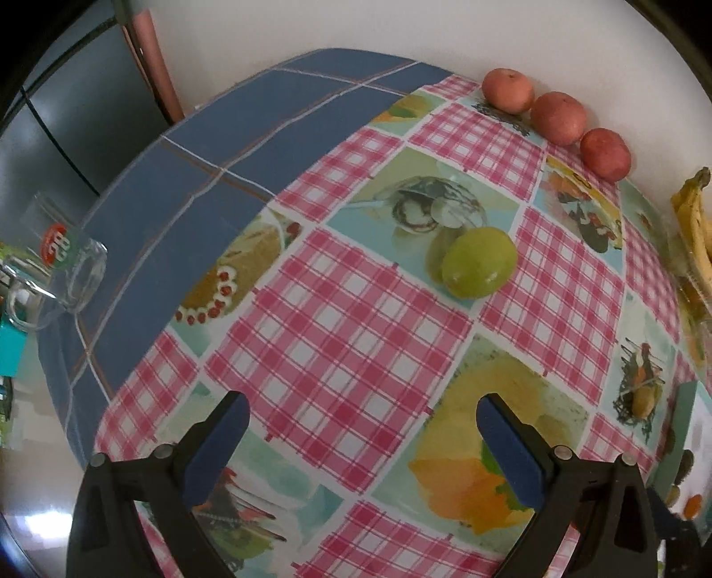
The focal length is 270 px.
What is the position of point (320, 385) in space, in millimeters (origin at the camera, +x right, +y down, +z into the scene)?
(-21, 39, 141)

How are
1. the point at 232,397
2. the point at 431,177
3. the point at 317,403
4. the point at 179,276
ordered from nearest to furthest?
the point at 232,397 → the point at 317,403 → the point at 179,276 → the point at 431,177

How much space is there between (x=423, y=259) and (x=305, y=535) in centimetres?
17.9

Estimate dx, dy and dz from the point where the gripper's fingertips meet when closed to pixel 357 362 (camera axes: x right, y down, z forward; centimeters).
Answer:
(-0.2, -0.8, 1.4)

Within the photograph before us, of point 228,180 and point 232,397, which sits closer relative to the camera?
point 232,397

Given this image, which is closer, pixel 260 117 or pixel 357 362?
pixel 357 362

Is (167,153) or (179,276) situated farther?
(167,153)

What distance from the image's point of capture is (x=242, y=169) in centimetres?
20.1

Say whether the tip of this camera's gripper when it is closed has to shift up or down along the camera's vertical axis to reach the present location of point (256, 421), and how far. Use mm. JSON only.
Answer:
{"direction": "down", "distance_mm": 25}

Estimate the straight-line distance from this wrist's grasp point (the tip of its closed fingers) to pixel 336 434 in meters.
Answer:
0.031

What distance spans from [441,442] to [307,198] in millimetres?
182

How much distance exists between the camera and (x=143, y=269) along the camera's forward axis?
0.169 meters

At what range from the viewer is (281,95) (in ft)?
0.829

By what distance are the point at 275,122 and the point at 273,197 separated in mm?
122

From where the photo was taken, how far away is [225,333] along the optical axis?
0.151 meters

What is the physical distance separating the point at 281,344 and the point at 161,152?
0.310 meters

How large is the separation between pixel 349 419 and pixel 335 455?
2.1 cm

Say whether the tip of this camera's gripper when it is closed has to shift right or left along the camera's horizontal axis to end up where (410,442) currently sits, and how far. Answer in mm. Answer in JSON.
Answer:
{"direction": "right", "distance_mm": 26}

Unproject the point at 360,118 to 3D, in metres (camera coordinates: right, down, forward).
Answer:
(0.000, -0.192, 0.222)

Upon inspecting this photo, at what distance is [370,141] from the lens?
0.207 meters

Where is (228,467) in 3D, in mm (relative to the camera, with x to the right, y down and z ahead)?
(-75, 88, 124)

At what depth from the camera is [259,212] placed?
181mm

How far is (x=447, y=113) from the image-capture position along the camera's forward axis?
22.2 cm

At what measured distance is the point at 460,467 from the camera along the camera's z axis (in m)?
0.124

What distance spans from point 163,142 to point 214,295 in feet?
0.927

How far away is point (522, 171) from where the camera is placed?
0.192m

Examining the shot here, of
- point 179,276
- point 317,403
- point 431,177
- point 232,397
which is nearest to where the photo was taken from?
point 232,397
